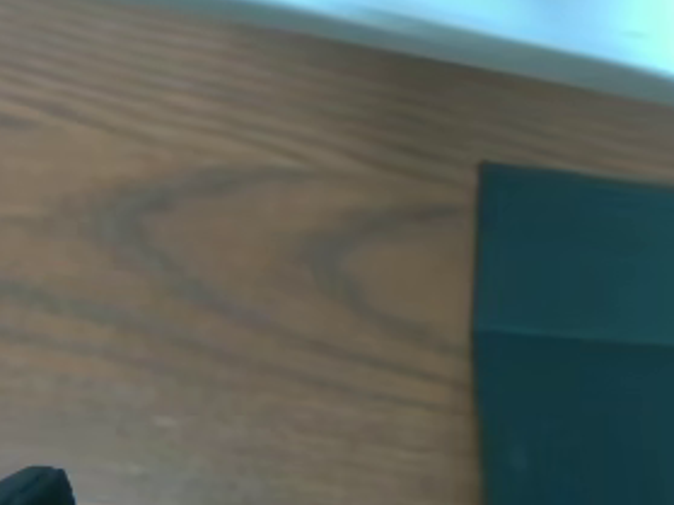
Work out how far pixel (x=436, y=15) is from the camera's viewpoint. I need it in cm.
37.9 cm
What distance is pixel (x=450, y=49) from the camera at? I need it in cm.
37.7 cm
Need depth of pixel (x=595, y=27) from the camera. I need it in cm.
37.0 cm
What's the distance to pixel (x=170, y=450) from the camera position? I need it in cm.
32.8 cm
